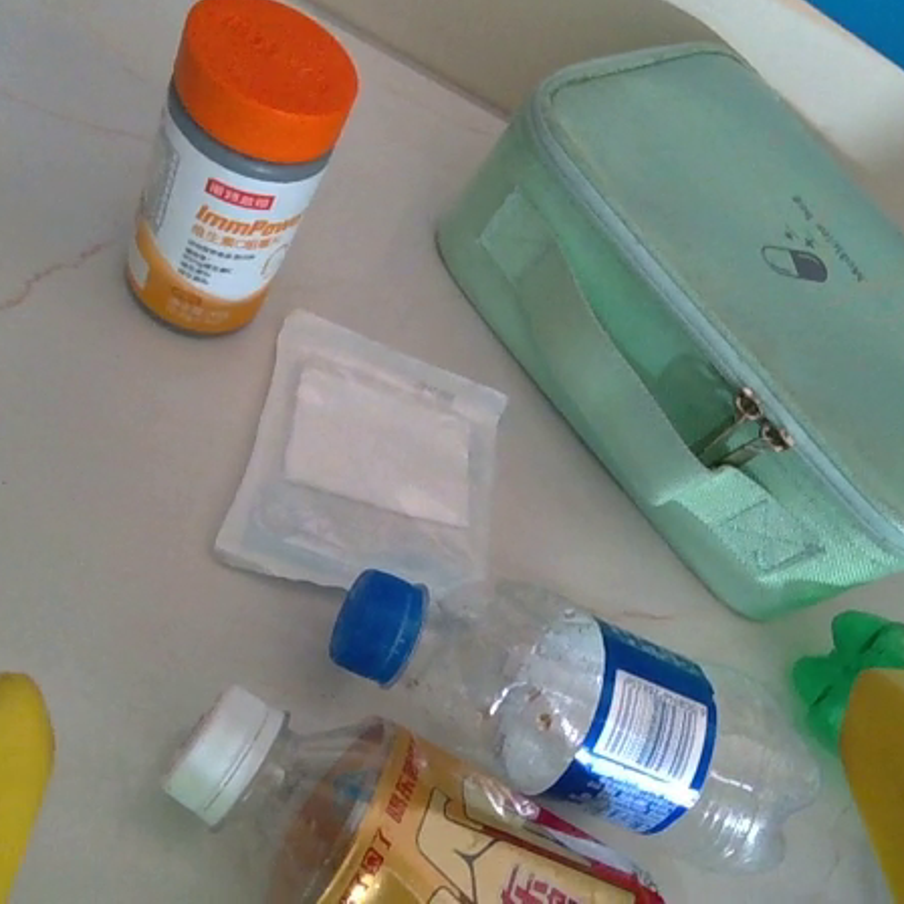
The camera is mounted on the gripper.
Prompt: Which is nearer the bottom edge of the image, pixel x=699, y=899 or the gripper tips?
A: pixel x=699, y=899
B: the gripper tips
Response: A

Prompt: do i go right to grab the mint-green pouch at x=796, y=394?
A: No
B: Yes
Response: B

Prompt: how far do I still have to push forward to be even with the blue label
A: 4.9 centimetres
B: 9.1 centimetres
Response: B

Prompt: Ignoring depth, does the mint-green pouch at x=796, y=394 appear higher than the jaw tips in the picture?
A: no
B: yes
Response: B

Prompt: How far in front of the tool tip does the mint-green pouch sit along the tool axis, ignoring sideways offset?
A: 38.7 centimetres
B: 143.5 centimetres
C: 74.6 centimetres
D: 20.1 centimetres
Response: D

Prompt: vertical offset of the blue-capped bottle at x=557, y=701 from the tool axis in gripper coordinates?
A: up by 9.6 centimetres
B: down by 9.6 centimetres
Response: B

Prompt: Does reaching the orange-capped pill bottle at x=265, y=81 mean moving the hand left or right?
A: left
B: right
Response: A

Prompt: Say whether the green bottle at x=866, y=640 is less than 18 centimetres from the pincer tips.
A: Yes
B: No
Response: B

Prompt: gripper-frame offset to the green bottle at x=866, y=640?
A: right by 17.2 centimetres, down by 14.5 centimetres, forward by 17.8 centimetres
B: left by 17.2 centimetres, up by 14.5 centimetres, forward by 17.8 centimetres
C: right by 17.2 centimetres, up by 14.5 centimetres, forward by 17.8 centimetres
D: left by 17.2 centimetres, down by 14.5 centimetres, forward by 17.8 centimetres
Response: A

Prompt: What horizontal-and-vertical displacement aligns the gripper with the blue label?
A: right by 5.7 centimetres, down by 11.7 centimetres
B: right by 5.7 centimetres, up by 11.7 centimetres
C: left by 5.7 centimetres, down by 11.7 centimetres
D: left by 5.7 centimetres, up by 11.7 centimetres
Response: A

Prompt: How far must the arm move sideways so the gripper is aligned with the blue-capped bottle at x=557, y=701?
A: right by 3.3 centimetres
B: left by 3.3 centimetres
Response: A

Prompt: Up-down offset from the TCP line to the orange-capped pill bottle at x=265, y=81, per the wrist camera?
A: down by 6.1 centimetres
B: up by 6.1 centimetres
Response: B

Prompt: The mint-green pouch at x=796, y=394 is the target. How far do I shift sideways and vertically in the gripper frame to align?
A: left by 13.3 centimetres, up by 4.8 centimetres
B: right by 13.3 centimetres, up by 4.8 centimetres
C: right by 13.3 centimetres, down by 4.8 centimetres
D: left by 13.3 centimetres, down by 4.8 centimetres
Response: C

